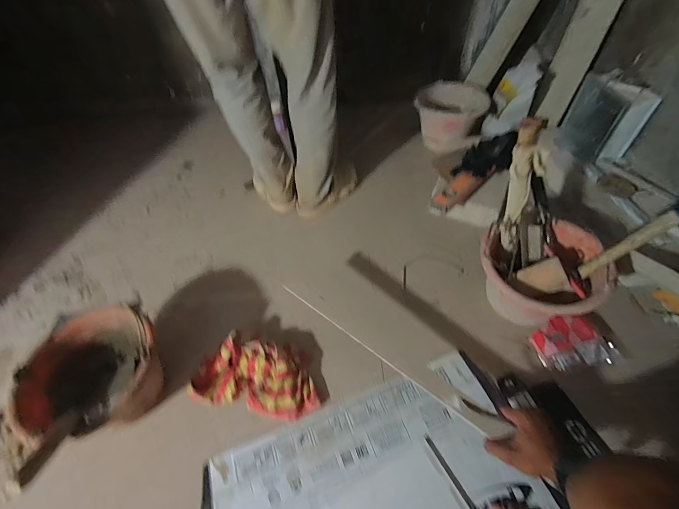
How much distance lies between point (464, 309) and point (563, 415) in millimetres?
280

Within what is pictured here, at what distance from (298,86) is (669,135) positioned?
0.92 meters

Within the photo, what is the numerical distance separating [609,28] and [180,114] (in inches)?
60.94

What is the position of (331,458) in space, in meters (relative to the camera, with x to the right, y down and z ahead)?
(-0.014, 0.388, 0.622)

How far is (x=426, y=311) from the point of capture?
80.8cm

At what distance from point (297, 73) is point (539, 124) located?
2.955 feet

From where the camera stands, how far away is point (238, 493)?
0.60 meters

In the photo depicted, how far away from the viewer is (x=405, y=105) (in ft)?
4.32

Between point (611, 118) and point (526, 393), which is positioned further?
point (611, 118)

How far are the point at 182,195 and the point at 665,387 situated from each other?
4.470 feet

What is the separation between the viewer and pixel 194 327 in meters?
0.81

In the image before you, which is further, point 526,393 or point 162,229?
point 162,229

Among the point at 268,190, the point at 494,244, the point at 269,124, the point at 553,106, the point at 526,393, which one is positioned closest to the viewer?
the point at 526,393

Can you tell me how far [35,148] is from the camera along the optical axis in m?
1.06

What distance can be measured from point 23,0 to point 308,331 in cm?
131.2

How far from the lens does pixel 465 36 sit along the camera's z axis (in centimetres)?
119.0

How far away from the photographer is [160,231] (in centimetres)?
102.4

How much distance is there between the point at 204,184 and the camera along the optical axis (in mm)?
1140

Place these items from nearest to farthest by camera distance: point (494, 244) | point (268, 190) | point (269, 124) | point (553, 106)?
point (494, 244), point (269, 124), point (268, 190), point (553, 106)

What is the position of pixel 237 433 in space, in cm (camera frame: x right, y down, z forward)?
(-21.5, 37.8, 69.1)

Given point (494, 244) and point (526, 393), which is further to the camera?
point (494, 244)

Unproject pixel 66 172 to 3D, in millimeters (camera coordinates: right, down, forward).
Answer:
(-949, -285, 1137)

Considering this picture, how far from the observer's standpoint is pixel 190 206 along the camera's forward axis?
3.546 feet
